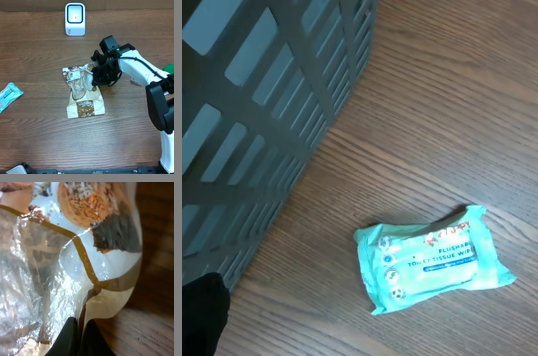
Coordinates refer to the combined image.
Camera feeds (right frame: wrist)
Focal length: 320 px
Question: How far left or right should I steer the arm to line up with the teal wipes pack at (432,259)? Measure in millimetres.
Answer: 41 mm to the right

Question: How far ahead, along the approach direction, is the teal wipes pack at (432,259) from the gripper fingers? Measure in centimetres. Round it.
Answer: 14 cm

